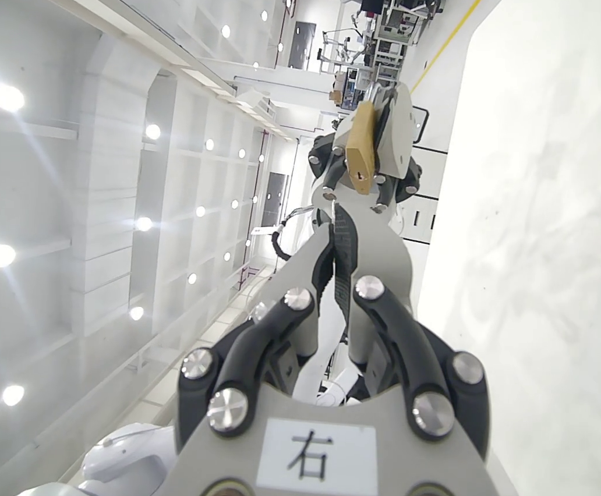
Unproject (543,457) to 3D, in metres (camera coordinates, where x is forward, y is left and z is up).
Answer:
(0.218, -0.204, -0.180)

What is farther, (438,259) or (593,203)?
(438,259)

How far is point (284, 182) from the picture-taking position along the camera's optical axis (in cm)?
653.3

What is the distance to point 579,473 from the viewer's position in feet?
0.588

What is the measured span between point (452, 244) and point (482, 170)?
0.136 metres

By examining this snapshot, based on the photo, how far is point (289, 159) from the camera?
6.409 metres

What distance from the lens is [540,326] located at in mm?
244

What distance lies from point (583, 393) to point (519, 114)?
0.304 meters

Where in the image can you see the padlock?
(361, 151)

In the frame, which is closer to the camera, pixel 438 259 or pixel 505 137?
pixel 505 137

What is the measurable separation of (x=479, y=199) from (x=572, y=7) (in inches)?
9.45

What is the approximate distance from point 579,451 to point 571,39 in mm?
365

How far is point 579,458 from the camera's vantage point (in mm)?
183

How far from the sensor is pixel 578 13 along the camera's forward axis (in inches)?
8.15

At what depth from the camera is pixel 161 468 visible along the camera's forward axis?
485 mm

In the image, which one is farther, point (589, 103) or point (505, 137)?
point (505, 137)

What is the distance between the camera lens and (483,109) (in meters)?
0.393

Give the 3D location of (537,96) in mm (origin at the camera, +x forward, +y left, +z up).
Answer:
(271, -270, 172)
